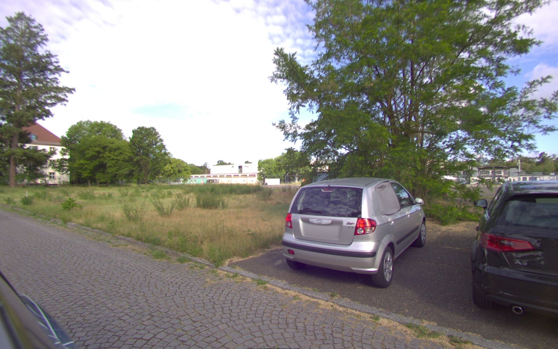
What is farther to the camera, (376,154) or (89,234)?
(89,234)

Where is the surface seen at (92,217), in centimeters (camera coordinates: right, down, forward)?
(-685, 159, 1089)

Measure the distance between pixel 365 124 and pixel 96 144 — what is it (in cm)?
6700

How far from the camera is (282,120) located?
11552mm

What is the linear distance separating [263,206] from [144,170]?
51895 millimetres

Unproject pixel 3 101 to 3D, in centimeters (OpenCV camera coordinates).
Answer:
(-4207, -1076, 4496)

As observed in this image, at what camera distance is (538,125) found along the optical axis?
11487 mm

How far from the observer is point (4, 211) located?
52.4ft

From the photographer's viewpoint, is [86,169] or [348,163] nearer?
[348,163]

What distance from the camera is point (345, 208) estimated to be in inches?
175

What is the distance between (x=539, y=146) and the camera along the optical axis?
1220 centimetres

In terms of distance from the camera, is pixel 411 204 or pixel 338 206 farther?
pixel 411 204

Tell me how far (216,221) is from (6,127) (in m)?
55.5

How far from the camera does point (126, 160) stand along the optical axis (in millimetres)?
57137

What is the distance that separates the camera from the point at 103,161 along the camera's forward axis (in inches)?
2355

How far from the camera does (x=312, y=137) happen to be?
38.0 feet

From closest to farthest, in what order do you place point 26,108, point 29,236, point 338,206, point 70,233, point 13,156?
1. point 338,206
2. point 29,236
3. point 70,233
4. point 13,156
5. point 26,108

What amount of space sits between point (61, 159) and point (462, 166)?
88.6 m

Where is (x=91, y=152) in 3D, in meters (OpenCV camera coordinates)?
(-38.22, -4.28, 60.43)

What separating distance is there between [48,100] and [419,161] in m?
59.6

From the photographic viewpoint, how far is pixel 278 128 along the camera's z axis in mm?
11671

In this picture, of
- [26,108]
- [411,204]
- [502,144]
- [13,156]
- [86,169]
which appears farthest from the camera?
[86,169]

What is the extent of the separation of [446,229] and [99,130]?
8883 cm
